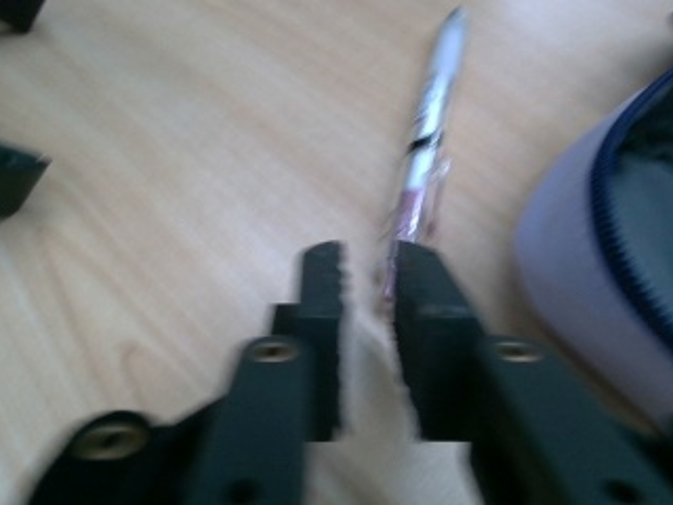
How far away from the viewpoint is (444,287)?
0.269ft

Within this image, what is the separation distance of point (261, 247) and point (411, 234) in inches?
1.72

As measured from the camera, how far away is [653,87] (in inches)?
4.51

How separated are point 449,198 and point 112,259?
0.105 metres

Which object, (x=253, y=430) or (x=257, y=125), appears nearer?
(x=253, y=430)

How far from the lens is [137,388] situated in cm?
11.1

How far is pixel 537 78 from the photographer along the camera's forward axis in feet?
0.612

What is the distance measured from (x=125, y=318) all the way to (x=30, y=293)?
0.092 ft

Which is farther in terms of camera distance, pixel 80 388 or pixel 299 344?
pixel 80 388

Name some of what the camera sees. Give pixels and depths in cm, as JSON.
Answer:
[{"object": "pen", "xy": [425, 148], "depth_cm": 15.3}]

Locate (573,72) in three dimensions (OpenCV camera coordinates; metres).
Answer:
(0.098, -0.075, 0.190)

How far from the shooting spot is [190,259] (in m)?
0.132

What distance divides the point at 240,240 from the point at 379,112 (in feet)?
0.242

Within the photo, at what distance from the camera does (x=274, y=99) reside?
0.169 meters

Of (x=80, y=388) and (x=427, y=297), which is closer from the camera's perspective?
(x=427, y=297)

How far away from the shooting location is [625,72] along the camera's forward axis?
0.192 metres

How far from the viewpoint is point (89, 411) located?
108mm

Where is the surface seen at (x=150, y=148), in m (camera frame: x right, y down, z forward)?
(-0.063, -0.035, 0.153)
